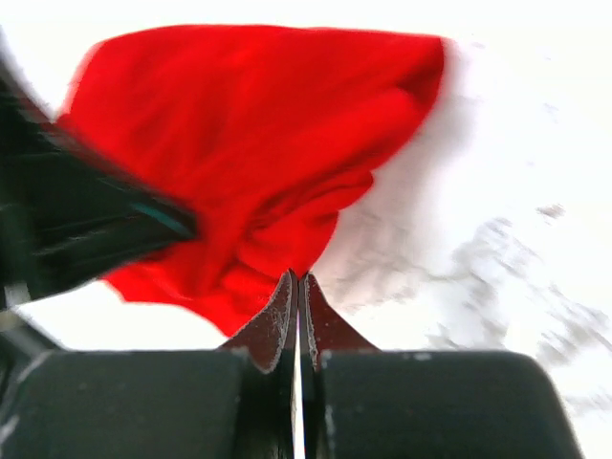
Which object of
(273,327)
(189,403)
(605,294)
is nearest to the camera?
(189,403)

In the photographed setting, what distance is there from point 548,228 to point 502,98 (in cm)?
7.4

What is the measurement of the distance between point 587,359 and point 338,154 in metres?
0.163

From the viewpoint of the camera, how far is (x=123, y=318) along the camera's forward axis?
315 millimetres

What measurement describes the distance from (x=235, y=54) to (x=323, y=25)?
0.064 metres

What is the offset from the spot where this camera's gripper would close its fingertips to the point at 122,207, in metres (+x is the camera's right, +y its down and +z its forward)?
(-0.082, -0.031, 0.023)

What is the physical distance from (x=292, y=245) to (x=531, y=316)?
13.5cm

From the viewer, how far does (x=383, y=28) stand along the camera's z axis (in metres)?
0.237

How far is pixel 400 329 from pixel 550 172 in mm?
115

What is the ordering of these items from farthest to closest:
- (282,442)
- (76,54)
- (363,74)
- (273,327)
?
(76,54), (363,74), (273,327), (282,442)

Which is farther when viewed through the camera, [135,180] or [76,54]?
[76,54]

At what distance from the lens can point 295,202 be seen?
9.22 inches

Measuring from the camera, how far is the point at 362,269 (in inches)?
9.02

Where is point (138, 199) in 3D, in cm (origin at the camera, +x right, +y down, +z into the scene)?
(-7.8, -1.5, 17.5)

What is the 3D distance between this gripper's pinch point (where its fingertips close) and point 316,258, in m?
0.084

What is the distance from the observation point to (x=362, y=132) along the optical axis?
0.216m

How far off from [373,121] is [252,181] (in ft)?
0.276

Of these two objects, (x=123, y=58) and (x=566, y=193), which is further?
(x=123, y=58)

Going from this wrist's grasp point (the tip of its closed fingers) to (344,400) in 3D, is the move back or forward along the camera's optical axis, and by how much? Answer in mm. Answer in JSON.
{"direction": "back", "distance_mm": 117}

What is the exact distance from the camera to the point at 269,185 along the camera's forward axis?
237 millimetres

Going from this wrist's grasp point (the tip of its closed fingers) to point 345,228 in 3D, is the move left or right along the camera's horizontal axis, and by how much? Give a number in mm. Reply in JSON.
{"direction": "right", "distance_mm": 28}

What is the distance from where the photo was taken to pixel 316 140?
0.231 meters

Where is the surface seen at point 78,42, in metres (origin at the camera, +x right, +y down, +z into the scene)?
(-0.232, -0.193, 0.379)

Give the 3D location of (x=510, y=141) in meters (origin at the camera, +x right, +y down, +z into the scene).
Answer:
(0.111, -0.048, 0.200)

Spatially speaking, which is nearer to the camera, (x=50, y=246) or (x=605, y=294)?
(x=50, y=246)

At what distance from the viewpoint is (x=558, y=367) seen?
18.2 cm

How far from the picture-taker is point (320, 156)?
8.92 inches
